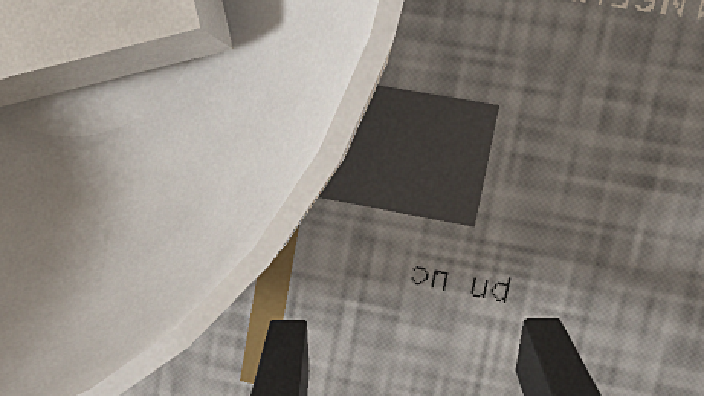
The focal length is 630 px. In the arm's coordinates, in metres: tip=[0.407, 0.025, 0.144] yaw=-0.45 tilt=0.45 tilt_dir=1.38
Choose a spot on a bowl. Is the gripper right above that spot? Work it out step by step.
Bowl: at (165, 149)
Going straight down, the gripper lands at: (420, 294)
Gap right in the image ≈ -0.063 m
Gap up in the image ≈ 0.036 m
Image right, in the arm's axes = (cos(yaw), sin(yaw)) = (cos(-0.45), sin(-0.45)) = (0.900, -0.435)
Image up, in the arm's axes = (-sin(yaw), cos(yaw)) = (0.435, 0.900)
Move = gap right × image right + gap up × image up = -0.063 × (0.900, -0.435) + 0.036 × (0.435, 0.900) = (-0.041, 0.060) m
Goal = tip + move = (0.407, 0.025) + (-0.041, 0.060) = (0.366, 0.085) m
Length of the move = √((-0.041)² + 0.060²) = 0.073 m
Lined up (within 0.02 m)? 0.073 ≥ 0.02, so no
